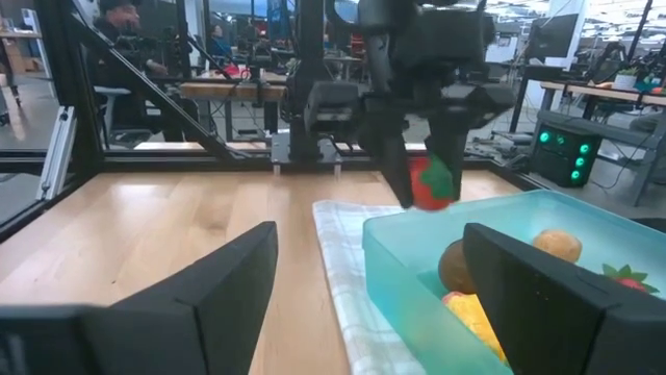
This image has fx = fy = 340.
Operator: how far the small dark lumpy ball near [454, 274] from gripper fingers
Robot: Approx. 20.2 cm.
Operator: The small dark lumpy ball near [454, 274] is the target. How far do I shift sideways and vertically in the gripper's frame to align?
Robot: Right by 9.1 cm; down by 11.3 cm.
